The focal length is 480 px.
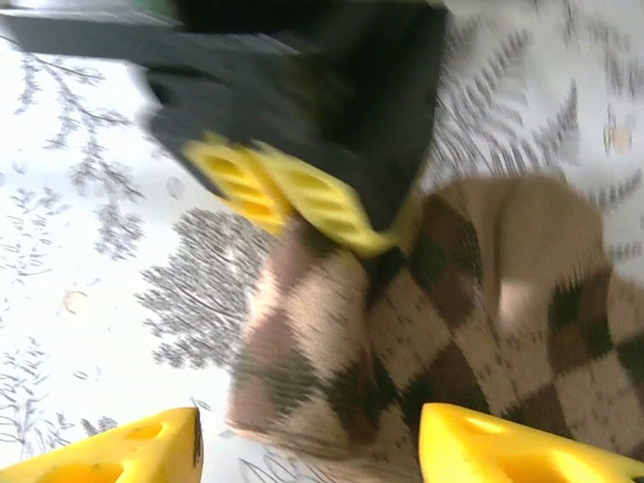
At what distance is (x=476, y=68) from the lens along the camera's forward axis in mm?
192

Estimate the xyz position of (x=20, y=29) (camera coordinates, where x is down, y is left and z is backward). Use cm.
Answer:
(-4.0, 5.7, -8.7)

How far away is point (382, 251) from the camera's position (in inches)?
5.79

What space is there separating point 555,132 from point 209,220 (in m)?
0.133

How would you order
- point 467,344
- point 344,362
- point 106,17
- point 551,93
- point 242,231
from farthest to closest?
1. point 551,93
2. point 242,231
3. point 467,344
4. point 344,362
5. point 106,17

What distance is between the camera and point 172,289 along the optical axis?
160 millimetres

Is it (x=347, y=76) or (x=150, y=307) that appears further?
(x=150, y=307)

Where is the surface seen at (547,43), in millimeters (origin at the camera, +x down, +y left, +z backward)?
(-81, -92, -197)

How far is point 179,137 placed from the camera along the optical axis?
0.103 metres

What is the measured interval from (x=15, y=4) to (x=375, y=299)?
113 mm

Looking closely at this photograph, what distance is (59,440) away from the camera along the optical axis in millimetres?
142

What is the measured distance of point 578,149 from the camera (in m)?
0.178

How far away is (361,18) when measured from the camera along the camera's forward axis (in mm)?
77

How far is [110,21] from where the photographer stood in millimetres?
77

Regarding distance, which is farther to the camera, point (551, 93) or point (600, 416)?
point (551, 93)

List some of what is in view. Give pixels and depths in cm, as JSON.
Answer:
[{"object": "bunched argyle sock", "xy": [497, 333], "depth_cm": 14.1}]

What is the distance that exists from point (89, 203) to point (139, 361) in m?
0.063

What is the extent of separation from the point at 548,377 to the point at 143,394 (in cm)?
12.3
